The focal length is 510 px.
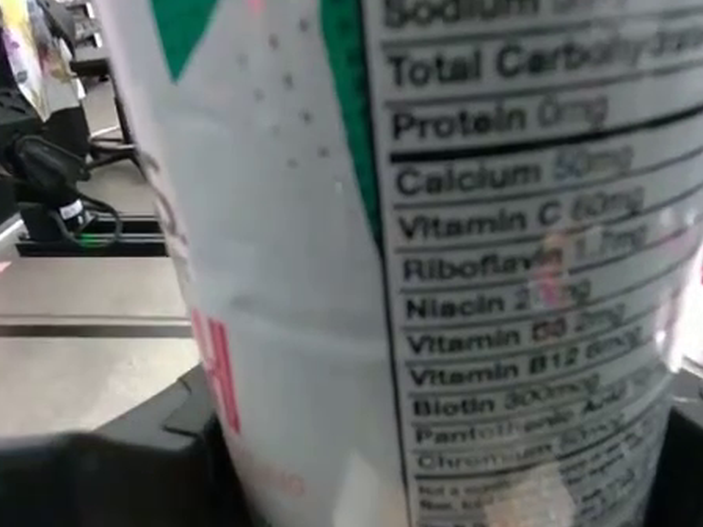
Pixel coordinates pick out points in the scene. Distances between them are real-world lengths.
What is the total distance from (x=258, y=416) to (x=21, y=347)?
49.8 cm

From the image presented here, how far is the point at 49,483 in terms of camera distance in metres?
0.038

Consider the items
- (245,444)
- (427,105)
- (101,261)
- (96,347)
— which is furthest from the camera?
(101,261)

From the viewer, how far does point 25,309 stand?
0.508 metres

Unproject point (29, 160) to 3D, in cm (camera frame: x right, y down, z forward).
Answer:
(-32.2, -10.3, 52.6)

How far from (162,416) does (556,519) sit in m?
0.049

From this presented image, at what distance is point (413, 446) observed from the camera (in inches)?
2.06

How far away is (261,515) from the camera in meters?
0.067

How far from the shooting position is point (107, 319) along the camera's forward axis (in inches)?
19.48

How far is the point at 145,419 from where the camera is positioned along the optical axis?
2.62 inches

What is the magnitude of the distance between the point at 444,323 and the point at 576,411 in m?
0.018

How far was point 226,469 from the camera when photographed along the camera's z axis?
0.068 metres

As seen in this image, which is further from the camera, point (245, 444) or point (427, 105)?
point (245, 444)

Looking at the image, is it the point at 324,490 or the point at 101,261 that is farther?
the point at 101,261

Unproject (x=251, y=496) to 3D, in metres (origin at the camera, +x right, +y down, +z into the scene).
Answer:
(-0.013, 0.030, 0.066)

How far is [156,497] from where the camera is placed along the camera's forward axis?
0.167ft

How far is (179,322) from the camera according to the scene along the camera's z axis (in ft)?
1.585

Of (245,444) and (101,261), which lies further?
(101,261)

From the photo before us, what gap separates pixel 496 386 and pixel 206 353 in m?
0.033

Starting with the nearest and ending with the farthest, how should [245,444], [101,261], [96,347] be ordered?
[245,444]
[96,347]
[101,261]

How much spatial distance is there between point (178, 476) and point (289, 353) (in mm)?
19

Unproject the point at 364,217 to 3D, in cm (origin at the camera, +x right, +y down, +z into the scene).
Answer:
(0.1, -0.4, 4.5)

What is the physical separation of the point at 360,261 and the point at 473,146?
1.4 cm
